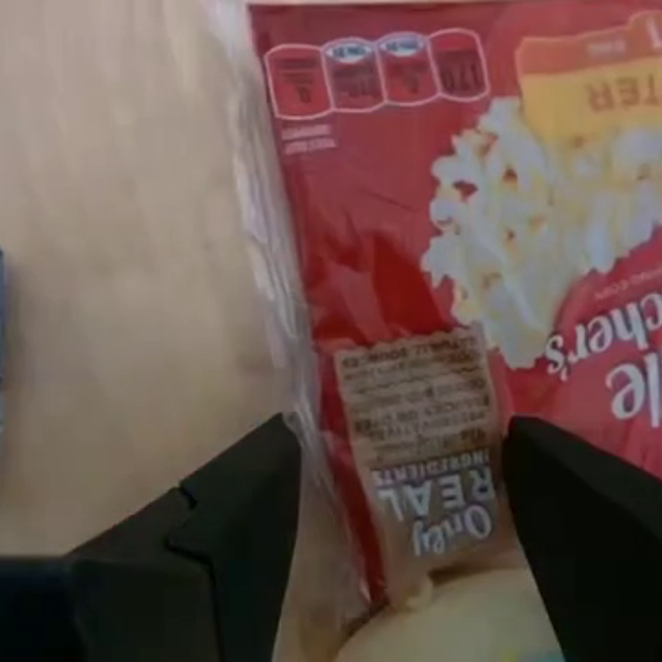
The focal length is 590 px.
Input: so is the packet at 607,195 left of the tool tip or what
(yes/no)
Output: no
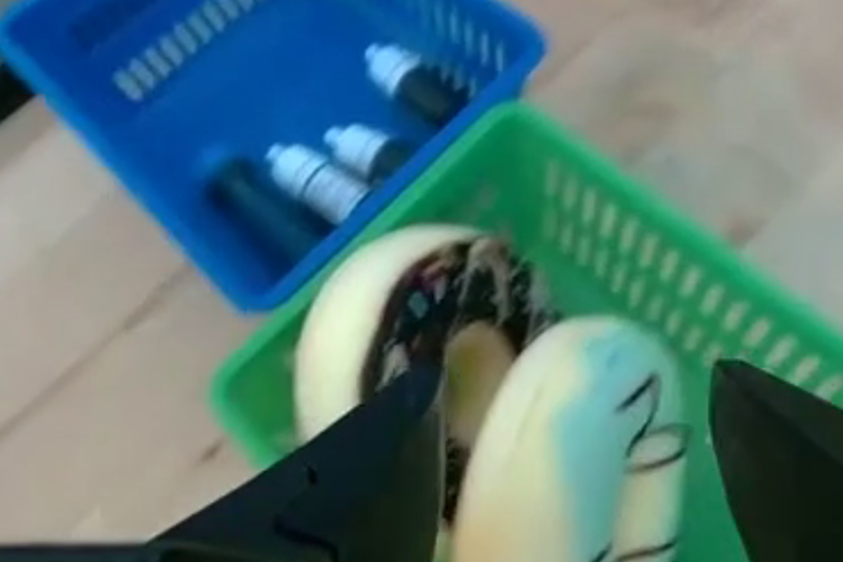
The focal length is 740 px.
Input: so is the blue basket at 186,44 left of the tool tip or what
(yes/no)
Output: yes
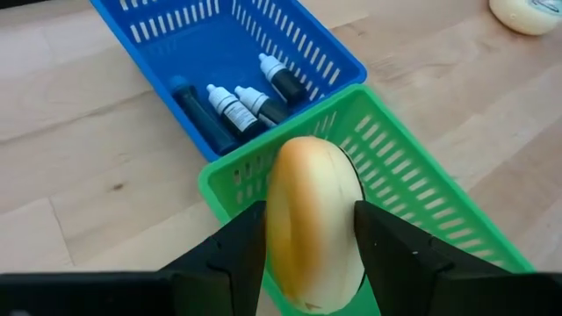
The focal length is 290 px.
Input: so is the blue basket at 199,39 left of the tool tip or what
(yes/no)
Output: yes
